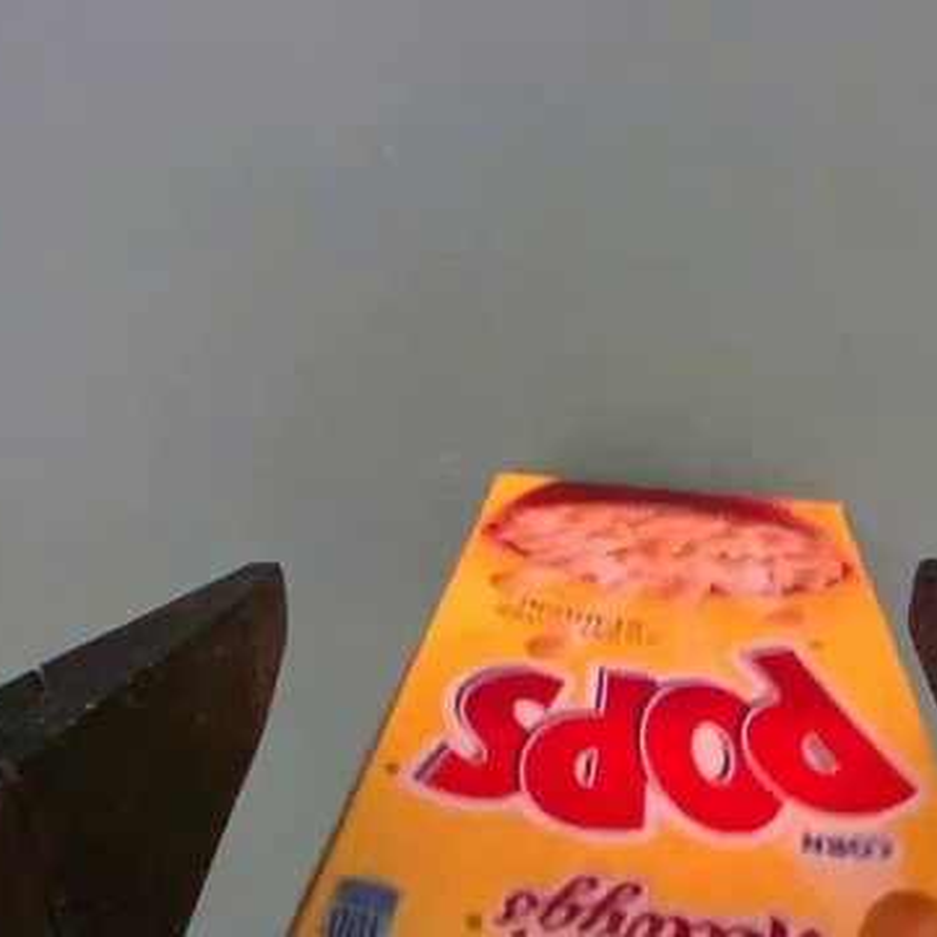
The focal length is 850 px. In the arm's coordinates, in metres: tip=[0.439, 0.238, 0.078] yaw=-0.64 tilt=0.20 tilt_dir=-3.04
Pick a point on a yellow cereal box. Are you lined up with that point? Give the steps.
Yellow cereal box: at (691, 719)
Where the gripper would land: (645, 386)
Gap right in the image ≈ 0.010 m
Gap up in the image ≈ -0.014 m
Image right, in the arm's axes = (cos(yaw), sin(yaw)) = (cos(-0.64), sin(-0.64)) = (0.802, -0.597)
Image up, in the arm's axes = (-sin(yaw), cos(yaw)) = (0.597, 0.802)
Move = gap right · image right + gap up · image up = 0.010 · (0.802, -0.597) + (-0.014) · (0.597, 0.802) = (0.000, -0.017) m
New position = tip + move = (0.439, 0.238) + (0.000, -0.017) = (0.439, 0.221) m
Length of the move = √(0.000² + (-0.017)²) = 0.017 m
Lined up (within 0.02 m)? 0.017 < 0.02, so yes
